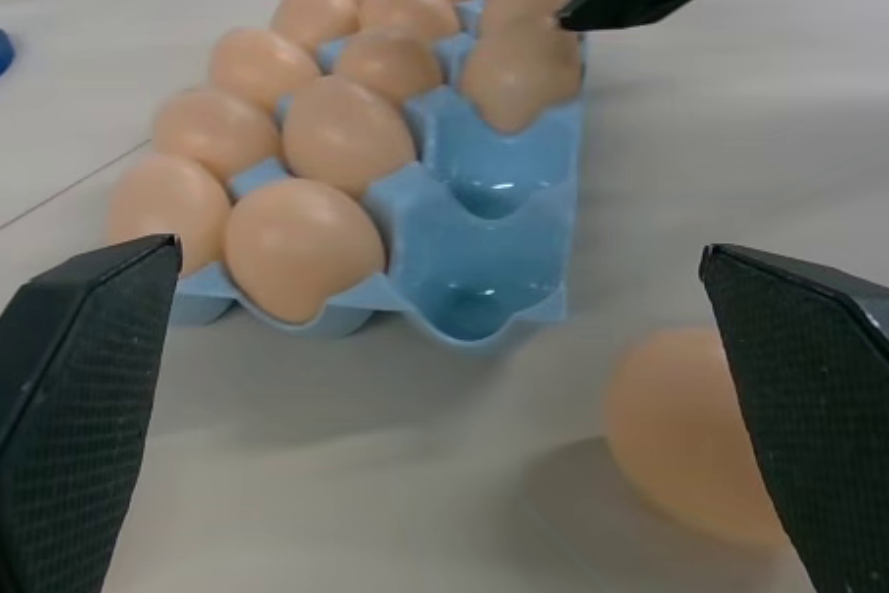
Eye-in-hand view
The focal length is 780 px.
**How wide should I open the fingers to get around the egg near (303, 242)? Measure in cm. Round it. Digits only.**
4

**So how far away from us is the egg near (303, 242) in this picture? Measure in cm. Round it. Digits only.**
20

